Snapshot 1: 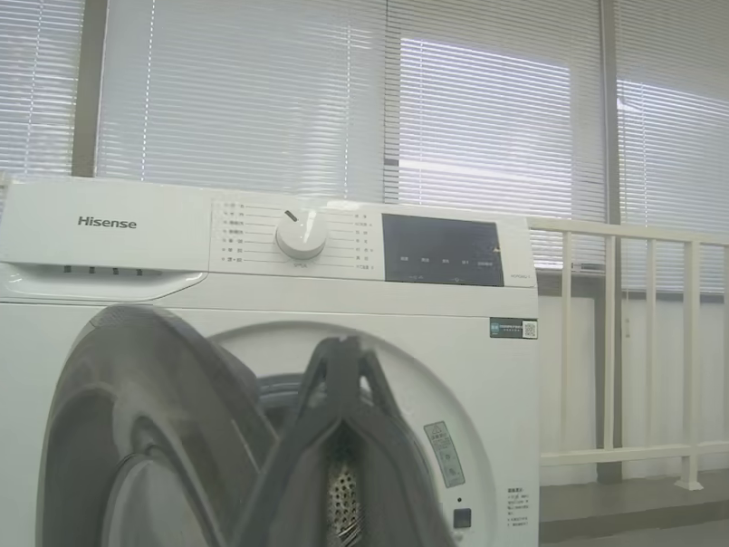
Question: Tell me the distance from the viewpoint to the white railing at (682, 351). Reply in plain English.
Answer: I'd say 1.40 metres.

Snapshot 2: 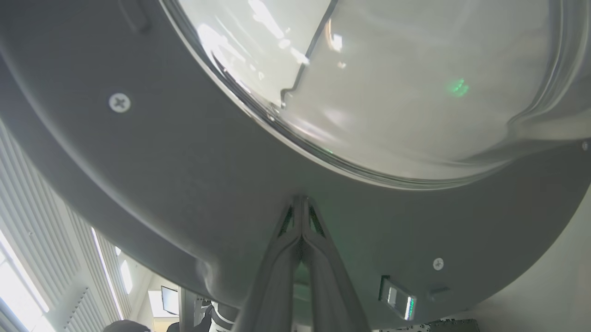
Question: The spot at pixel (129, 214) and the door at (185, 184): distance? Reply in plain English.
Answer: I get 0.03 metres.

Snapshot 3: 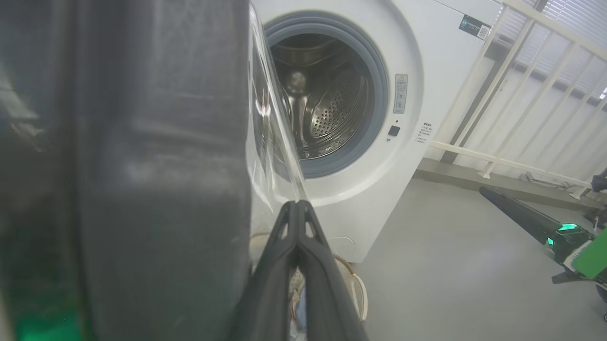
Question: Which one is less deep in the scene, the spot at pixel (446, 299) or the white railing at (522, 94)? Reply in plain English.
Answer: the spot at pixel (446, 299)

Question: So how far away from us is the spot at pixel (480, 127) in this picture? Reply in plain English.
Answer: Somewhere near 1.29 metres.

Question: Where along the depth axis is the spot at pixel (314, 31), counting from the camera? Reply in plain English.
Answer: Estimated at 0.41 metres.

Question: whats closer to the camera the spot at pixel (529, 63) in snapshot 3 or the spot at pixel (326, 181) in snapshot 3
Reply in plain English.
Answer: Should be the spot at pixel (326, 181) in snapshot 3.

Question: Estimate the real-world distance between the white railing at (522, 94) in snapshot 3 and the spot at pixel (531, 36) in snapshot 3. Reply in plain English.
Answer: 0.29 metres or so.

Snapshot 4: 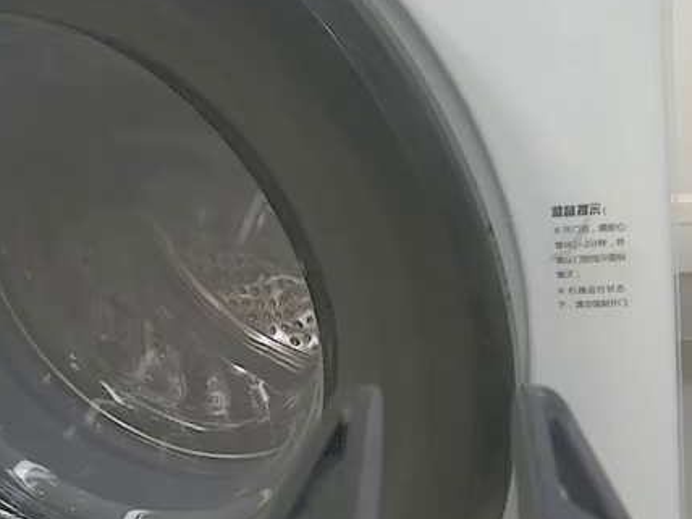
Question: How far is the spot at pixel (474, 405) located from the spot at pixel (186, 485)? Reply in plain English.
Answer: It comes to 0.24 metres.

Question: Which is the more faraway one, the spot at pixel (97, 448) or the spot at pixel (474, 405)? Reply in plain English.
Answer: I think the spot at pixel (97, 448).

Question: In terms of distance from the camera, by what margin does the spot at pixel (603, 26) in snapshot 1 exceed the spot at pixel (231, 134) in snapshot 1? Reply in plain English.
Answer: The gap is 0.29 metres.

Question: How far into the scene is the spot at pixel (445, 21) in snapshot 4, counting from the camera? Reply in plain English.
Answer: It's about 0.30 metres away.

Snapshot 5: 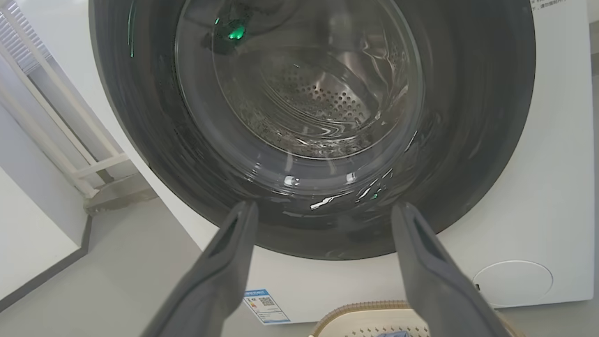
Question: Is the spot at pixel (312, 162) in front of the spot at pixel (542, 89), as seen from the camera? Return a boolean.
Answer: False

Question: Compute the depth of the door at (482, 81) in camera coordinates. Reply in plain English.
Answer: 0.30 metres or so.

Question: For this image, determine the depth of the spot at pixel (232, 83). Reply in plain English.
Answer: Depth: 0.43 metres.

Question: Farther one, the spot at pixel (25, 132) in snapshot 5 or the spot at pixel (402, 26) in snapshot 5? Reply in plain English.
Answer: The spot at pixel (25, 132) in snapshot 5 is the more distant one.

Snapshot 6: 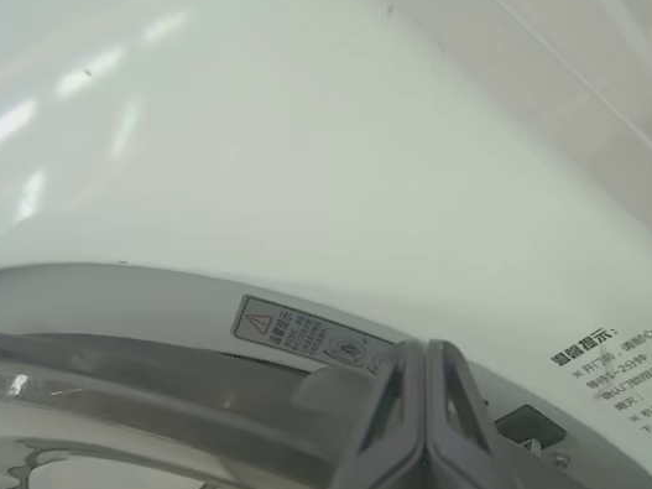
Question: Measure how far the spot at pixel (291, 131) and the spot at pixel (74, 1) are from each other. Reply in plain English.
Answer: Just about 0.05 metres.

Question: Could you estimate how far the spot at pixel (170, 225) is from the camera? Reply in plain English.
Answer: Somewhere near 0.17 metres.

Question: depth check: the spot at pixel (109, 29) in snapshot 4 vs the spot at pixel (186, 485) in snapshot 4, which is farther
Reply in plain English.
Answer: The spot at pixel (186, 485) in snapshot 4 sits farther back.

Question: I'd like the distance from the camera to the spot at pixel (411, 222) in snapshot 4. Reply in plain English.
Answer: Roughly 0.29 metres from the viewpoint.

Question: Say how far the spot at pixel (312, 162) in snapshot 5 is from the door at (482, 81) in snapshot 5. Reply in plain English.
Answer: It comes to 0.24 metres.

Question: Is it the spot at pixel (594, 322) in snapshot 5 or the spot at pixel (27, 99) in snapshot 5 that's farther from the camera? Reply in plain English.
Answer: The spot at pixel (27, 99) in snapshot 5 is the more distant one.

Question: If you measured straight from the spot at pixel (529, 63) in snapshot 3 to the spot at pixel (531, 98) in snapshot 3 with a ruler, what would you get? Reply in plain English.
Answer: Close to 0.20 metres.

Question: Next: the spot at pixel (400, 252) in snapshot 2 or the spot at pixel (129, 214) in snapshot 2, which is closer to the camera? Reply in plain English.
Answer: The spot at pixel (129, 214) in snapshot 2, I think.

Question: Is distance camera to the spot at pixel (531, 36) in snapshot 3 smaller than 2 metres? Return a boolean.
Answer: True

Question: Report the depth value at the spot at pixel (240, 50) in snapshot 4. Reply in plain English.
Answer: Depth: 0.30 metres.

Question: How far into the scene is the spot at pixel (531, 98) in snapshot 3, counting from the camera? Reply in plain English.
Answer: Maybe 1.18 metres.

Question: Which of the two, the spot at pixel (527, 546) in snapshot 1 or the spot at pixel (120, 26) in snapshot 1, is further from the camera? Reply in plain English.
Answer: The spot at pixel (120, 26) in snapshot 1.

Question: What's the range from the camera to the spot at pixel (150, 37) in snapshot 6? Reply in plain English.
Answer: It's 0.14 metres away.

